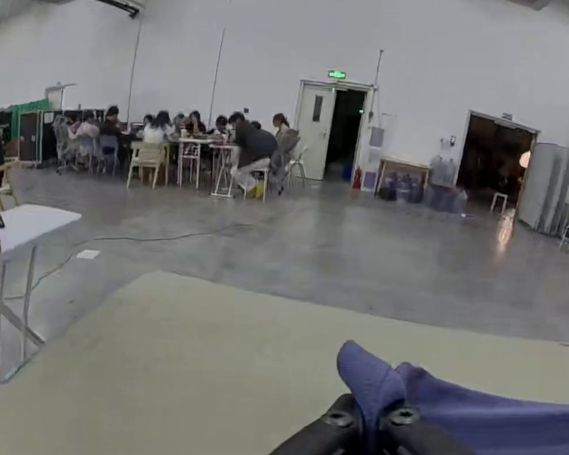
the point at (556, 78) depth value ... 4.85 m
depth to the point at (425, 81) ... 5.77 m
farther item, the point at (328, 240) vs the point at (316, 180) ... the point at (316, 180)
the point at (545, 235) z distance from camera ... 4.89 m
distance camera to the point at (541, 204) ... 4.88 m
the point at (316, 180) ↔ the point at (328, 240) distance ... 3.69 m
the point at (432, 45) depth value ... 5.53 m
